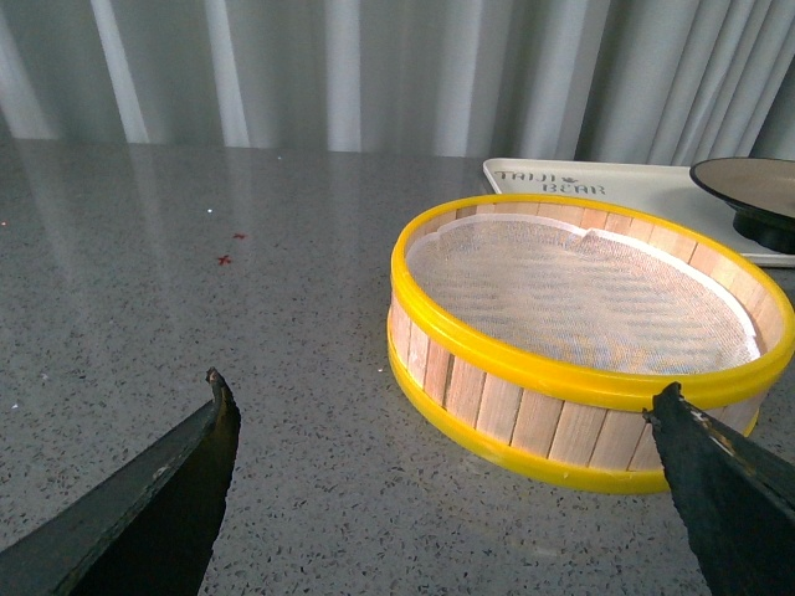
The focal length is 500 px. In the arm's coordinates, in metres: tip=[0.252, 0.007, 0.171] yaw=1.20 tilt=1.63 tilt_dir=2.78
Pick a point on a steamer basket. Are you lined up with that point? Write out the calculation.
Steamer basket: pixel (578, 416)
Where the gripper would land if lowered vertically: below the picture
Offset right in the picture ≈ 0.070 m
Offset up in the picture ≈ 0.085 m
Picture right, in the arm's axes = (cos(yaw), sin(yaw)) = (cos(1.20), sin(1.20)) = (0.362, 0.932)
Picture up, in the arm's axes = (-sin(yaw), cos(yaw)) = (-0.932, 0.362)
Move = offset right * picture right + offset up * picture up = 0.070 * (0.362, 0.932) + 0.085 * (-0.932, 0.362) = (-0.054, 0.096) m
New position = tip + move = (0.252, 0.007) + (-0.054, 0.096) = (0.198, 0.103) m
Distance to move = sqrt((-0.054)^2 + 0.096^2) = 0.110 m
Lined up (within 0.02 m)? 0.110 >= 0.02, so no
